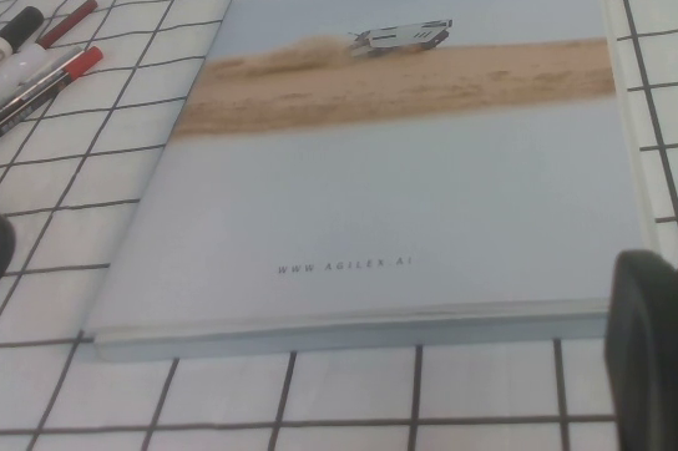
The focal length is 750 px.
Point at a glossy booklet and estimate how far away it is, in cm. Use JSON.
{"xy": [403, 178], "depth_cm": 32.3}
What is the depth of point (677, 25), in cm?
36.2
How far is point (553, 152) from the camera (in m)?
0.308
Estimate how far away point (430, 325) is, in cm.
26.6
